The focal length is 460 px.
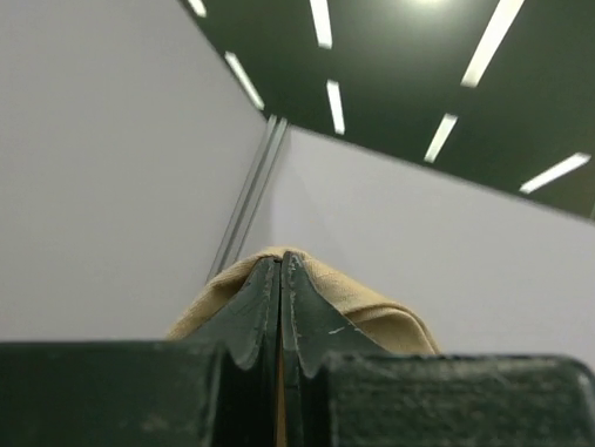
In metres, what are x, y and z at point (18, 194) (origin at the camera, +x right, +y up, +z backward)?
(-0.243, 0.025, -0.384)

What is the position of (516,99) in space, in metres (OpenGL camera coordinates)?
(1.025, 0.583, -2.150)

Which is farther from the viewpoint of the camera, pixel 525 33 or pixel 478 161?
pixel 478 161

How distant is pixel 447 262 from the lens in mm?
723

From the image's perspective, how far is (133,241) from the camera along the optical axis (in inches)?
21.81

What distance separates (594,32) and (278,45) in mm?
1347

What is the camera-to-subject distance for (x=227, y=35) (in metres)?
2.336

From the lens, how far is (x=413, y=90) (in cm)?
231.1

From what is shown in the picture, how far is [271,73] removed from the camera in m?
2.519

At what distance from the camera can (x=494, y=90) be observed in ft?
7.044

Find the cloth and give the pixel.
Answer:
[391, 322]

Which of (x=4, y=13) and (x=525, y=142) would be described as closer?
(x=4, y=13)

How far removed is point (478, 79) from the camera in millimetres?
2107

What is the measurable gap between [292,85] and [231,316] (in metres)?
2.588

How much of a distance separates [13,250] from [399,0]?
1846 millimetres

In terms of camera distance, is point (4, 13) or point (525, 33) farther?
point (525, 33)

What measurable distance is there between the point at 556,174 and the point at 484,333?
2.189 meters

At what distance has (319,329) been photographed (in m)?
0.087
